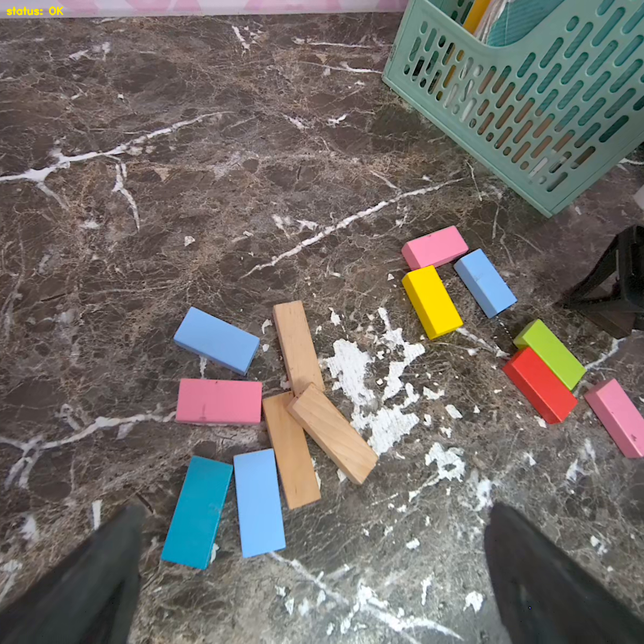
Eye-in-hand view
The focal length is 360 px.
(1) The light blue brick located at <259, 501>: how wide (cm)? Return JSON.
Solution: {"result_cm": 2.9}
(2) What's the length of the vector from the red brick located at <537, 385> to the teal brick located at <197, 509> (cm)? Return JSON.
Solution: {"result_cm": 29.2}
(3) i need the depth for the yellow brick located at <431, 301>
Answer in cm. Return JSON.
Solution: {"result_cm": 32.7}
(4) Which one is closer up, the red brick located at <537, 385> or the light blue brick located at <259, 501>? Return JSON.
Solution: {"result": "light blue brick"}
